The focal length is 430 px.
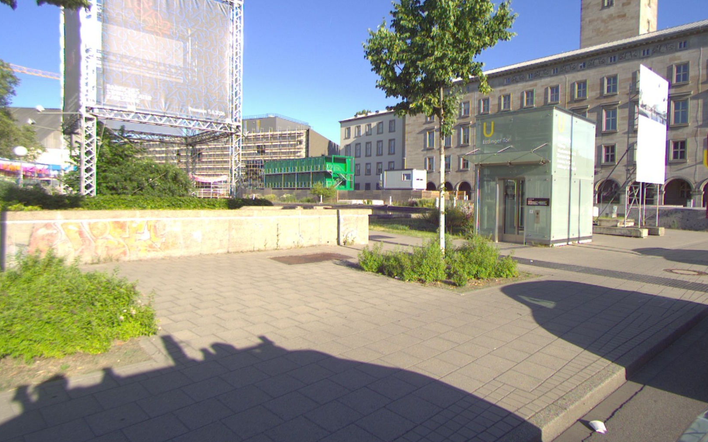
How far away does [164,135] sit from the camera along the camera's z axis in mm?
19723

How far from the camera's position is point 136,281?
21.2ft

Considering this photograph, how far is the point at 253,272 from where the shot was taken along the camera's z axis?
7337 millimetres

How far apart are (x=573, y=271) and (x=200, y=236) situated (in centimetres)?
760

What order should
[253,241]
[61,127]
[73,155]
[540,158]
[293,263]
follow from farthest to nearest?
[61,127]
[73,155]
[540,158]
[253,241]
[293,263]

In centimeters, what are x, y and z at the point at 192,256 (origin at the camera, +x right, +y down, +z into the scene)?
(-324, 69, 880)

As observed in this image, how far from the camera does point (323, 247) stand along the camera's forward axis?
10.7 metres

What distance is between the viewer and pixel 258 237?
1003 centimetres

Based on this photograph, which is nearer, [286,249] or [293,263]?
[293,263]

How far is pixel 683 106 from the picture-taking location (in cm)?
4637

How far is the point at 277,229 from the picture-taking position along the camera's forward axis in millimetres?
10286

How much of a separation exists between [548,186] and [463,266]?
7225mm

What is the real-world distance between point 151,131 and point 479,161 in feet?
46.1

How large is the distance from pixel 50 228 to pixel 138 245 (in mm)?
1421

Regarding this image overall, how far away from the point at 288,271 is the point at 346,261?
5.47 ft

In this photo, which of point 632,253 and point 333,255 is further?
point 632,253

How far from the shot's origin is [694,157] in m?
45.7

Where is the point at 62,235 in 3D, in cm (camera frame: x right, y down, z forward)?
(-503, 23, 759)

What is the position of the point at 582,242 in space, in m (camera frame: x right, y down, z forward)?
(7.56, 0.68, 14.08)

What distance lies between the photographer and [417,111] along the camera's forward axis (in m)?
8.37

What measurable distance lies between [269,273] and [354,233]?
4.77 meters

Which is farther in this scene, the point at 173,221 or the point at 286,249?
the point at 286,249

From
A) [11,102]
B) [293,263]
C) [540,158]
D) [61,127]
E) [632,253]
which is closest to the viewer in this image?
[293,263]
